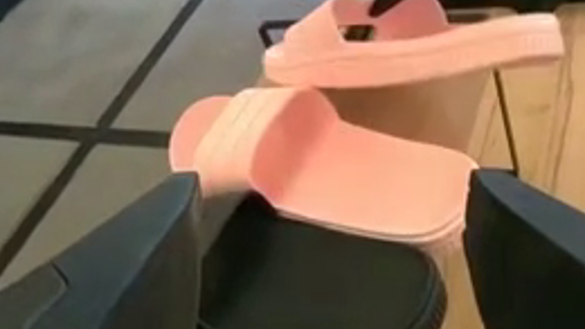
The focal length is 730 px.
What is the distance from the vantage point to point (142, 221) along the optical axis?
0.287 feet

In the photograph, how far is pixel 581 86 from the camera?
2.379 feet

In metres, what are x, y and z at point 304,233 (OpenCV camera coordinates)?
(0.007, 0.042, 0.464)

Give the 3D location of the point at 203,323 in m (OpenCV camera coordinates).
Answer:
(-0.052, 0.091, 0.437)

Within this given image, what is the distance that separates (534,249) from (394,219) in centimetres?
36.5

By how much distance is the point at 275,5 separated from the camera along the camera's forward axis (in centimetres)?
266.3

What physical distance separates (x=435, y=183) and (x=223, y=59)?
83.00 inches

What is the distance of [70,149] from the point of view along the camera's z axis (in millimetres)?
2429

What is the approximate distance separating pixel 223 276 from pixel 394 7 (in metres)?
0.22

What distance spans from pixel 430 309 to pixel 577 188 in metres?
0.31

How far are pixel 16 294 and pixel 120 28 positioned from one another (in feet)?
9.81

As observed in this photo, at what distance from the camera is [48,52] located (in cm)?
297.7

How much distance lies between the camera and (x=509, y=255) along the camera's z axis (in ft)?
0.30

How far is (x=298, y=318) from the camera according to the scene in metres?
0.42

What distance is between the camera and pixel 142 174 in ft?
7.24

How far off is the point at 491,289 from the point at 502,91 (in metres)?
0.68

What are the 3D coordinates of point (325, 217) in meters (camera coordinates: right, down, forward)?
(0.020, 0.032, 0.463)

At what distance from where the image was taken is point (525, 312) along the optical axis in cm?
8.9
